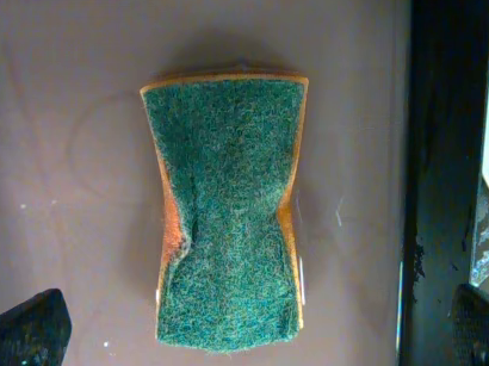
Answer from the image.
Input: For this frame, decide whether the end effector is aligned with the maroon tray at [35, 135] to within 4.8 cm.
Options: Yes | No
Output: No
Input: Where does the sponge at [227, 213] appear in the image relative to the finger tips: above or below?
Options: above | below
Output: above
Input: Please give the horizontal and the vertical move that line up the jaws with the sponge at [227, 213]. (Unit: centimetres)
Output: left by 1.1 cm; up by 0.4 cm
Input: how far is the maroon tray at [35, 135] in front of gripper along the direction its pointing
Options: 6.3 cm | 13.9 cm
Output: 6.3 cm
